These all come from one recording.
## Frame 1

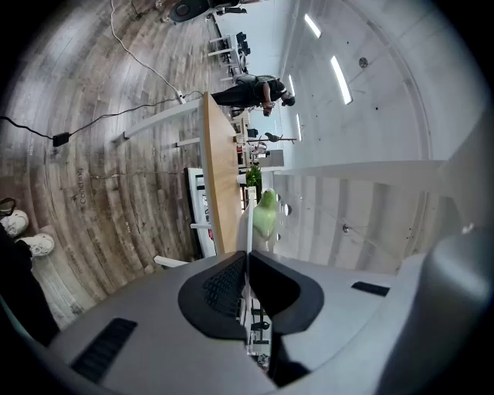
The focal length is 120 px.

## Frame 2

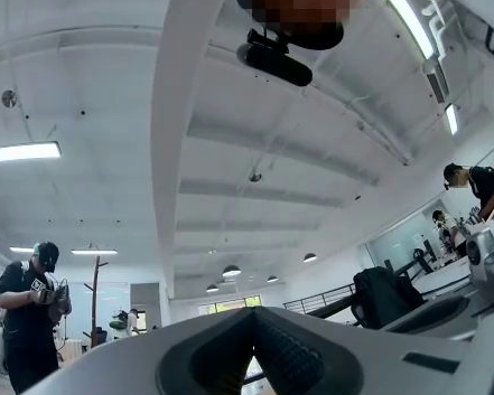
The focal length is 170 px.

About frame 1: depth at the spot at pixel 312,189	4.99 m
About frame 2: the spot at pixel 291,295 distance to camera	6.17 m
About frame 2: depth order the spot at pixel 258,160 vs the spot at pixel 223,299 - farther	The spot at pixel 223,299
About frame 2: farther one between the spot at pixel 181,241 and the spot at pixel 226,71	The spot at pixel 181,241
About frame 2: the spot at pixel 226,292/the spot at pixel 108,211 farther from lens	The spot at pixel 226,292
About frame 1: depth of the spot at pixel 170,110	0.50 m
